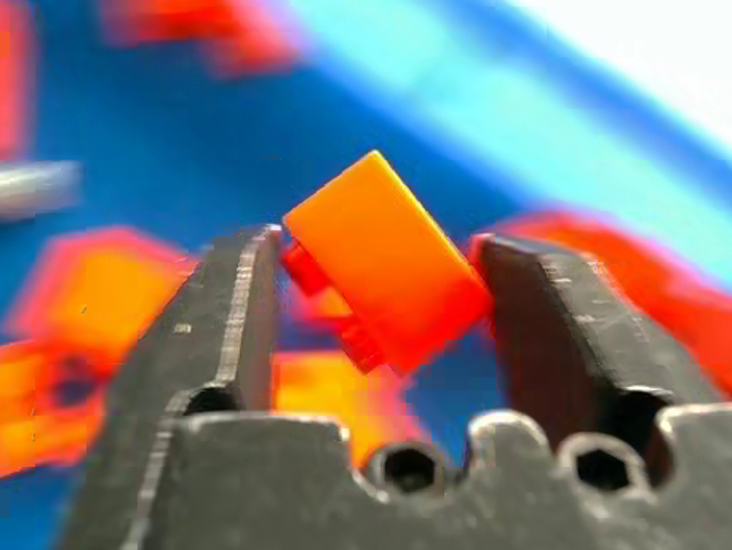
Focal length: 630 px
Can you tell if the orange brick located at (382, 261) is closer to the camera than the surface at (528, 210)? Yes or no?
Yes
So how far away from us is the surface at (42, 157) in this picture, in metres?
0.179 metres
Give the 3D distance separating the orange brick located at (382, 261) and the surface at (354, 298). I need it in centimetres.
0.7 centimetres
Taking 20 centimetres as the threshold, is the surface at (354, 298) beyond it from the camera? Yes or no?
No
